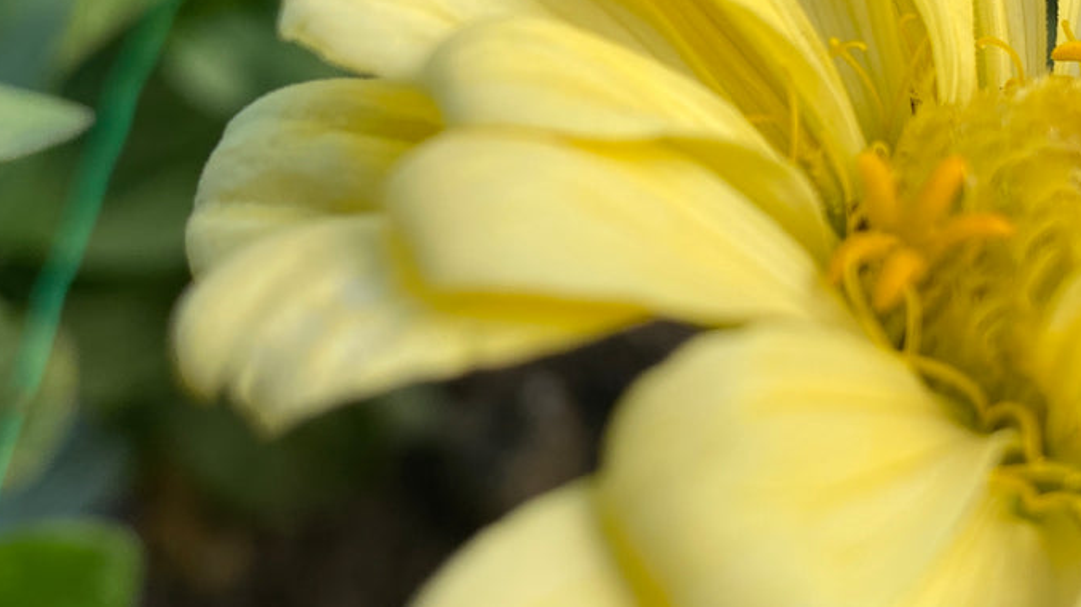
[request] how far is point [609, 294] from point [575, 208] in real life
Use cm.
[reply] 0.4 cm.
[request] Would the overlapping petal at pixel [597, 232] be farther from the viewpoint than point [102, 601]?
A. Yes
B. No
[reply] B
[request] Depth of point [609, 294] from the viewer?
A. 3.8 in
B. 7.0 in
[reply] A
